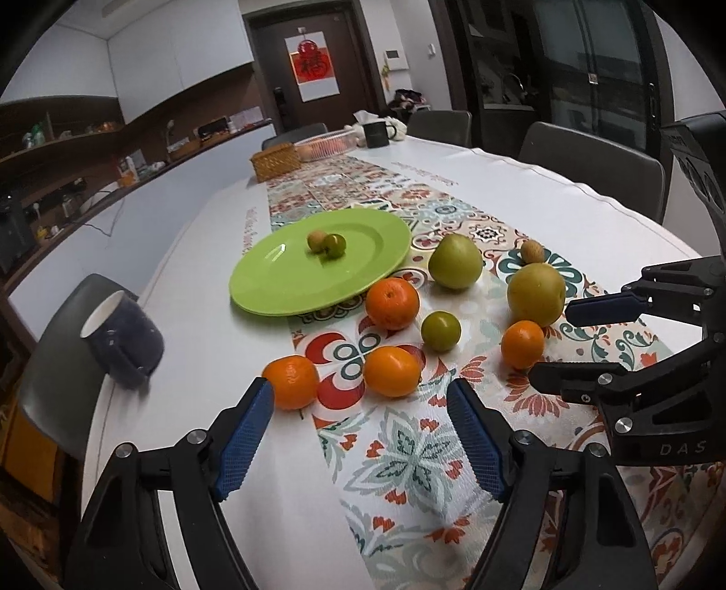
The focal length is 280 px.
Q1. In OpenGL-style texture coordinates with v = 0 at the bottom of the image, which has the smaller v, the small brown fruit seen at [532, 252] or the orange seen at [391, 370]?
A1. The orange.

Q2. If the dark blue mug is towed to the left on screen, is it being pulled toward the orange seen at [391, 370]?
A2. No.

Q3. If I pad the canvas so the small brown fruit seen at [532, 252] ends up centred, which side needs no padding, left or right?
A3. Left.

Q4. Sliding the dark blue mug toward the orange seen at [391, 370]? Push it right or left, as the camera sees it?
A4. Right.

